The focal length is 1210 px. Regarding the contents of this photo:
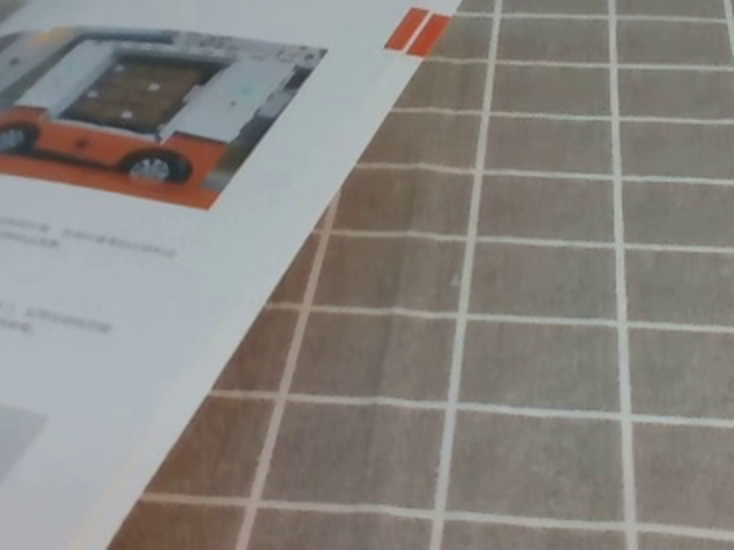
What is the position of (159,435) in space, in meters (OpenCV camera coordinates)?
(-0.044, 0.034, 0.260)

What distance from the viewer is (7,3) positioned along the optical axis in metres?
0.53

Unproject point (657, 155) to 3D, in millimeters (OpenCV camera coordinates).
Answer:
(104, -43, 432)

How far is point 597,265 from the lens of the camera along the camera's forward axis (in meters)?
0.39

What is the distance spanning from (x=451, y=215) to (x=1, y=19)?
23.1 centimetres

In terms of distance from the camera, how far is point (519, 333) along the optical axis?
362 millimetres

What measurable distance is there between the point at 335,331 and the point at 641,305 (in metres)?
0.09

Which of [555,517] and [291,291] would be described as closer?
[555,517]

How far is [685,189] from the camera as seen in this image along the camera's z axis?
1.363 feet

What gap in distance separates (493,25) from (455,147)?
0.300 ft

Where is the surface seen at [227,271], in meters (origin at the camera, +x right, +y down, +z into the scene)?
(-0.034, -0.001, 0.299)

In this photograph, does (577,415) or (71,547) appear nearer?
(71,547)

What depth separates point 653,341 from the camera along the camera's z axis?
357 mm

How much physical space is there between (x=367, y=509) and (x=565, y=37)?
0.846 feet

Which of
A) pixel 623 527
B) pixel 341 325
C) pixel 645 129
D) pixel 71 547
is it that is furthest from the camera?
pixel 645 129

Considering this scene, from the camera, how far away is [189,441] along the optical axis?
0.33 m

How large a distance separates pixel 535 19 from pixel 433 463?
0.25 meters

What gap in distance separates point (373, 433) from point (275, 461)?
28mm

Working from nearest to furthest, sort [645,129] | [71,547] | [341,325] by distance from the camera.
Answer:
[71,547] → [341,325] → [645,129]

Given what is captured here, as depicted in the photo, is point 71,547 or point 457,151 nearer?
point 71,547

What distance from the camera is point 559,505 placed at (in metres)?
0.31

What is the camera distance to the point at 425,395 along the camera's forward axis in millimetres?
343

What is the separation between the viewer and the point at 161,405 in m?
0.27
